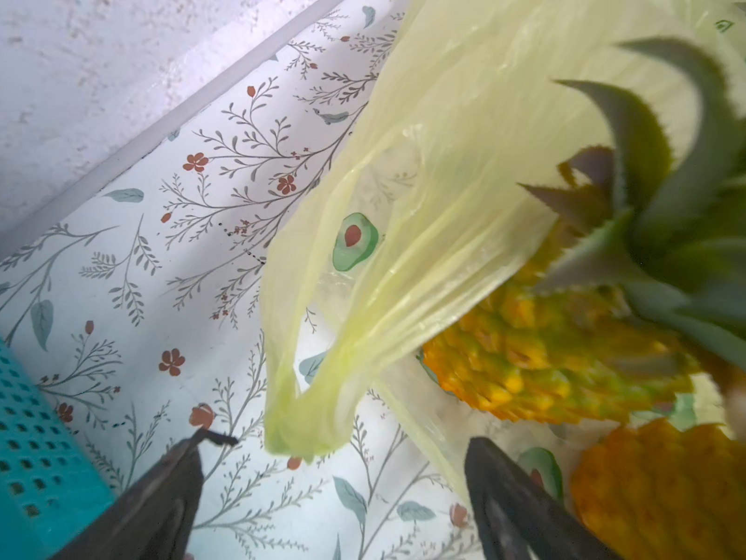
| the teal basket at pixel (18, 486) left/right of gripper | Left |
